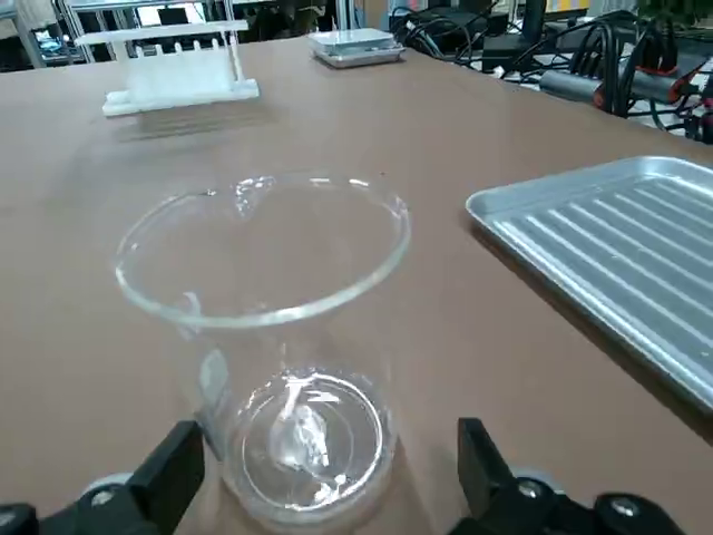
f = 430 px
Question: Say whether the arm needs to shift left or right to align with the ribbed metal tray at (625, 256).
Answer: Right

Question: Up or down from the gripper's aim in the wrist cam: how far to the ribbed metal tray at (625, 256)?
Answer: Up: 5.0 centimeters

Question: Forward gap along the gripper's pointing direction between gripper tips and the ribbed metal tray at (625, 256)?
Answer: 11.2 centimeters

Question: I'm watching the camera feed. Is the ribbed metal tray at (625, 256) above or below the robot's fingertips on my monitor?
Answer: Above

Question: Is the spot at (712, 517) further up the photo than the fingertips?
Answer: No

